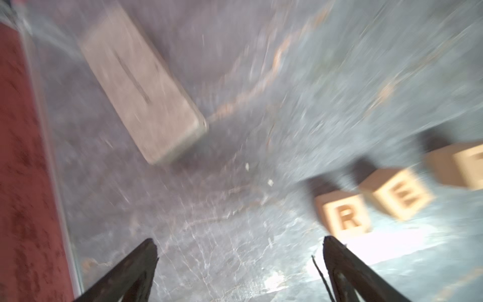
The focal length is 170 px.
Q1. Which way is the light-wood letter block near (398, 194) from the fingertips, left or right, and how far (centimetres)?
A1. right: 12.9 centimetres

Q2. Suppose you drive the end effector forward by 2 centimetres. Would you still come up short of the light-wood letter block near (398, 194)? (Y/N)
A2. Y

